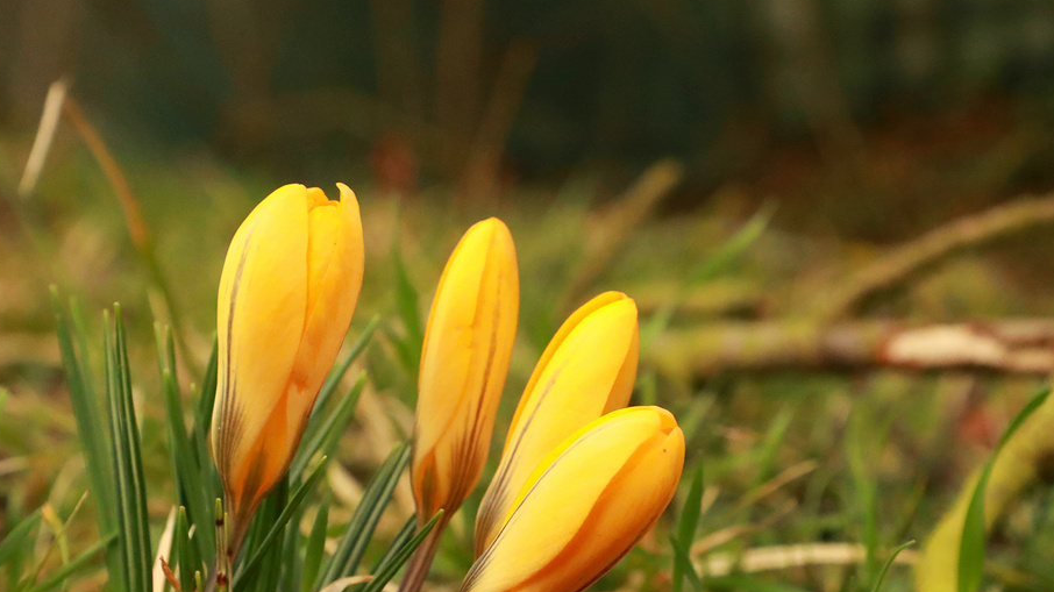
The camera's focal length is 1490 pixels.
**Question:** Say the depth of the crocus cluster. Round it. Reply in plain English.
**Answer:** Estimated at 16cm.

**Question:** camera to the surface at (626, 442) distance pls
Round it. Reply in plain English.
**Answer:** It's roughly 15cm from the lens.

**Question:** Which has the larger distance to the camera, the surface at (635, 492) or the bare branch @ (1008, 229)? Reply in plain English.
**Answer:** The bare branch @ (1008, 229), I'd say.

**Question:** How far into the scene is the surface at (283, 330), counting from the camera? Round it. Reply in plain English.
**Answer:** The camera is 16cm from the surface at (283, 330).

**Question:** Checking: how far is the surface at (483, 349) from my camera right now? Round it. Reply in plain English.
**Answer:** Its depth is about 16cm.

